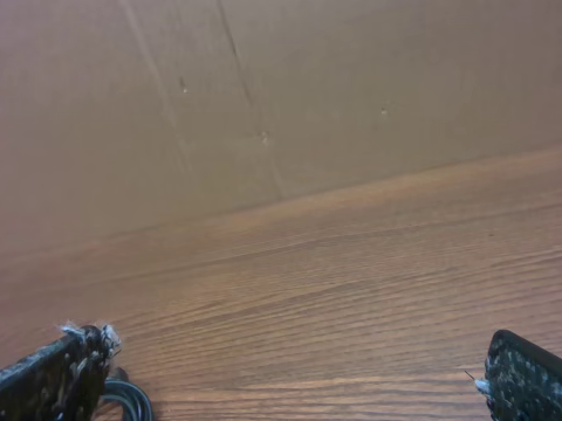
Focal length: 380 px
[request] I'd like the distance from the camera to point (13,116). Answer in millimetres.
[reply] 683 mm
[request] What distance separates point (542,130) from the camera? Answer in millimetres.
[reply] 532 mm
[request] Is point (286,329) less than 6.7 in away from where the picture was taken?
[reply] nope
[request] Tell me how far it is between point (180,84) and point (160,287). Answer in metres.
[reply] 0.311 m
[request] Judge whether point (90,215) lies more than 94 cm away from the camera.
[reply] nope
